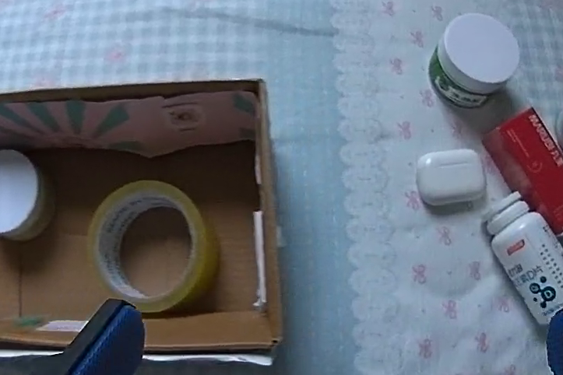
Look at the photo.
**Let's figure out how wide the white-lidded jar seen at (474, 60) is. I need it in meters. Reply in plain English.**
Measured across, the white-lidded jar seen at (474, 60) comes to 0.065 m.

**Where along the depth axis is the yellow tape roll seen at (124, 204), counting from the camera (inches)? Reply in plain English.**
In camera coordinates, the yellow tape roll seen at (124, 204) has a depth of 13.0 in.

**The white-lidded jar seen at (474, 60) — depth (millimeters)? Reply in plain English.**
From where the picture was taken, the white-lidded jar seen at (474, 60) is about 374 mm away.

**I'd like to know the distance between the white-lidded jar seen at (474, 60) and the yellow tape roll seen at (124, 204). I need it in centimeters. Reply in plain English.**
The estimated distance from the yellow tape roll seen at (124, 204) to the white-lidded jar seen at (474, 60) is 29.6 cm.

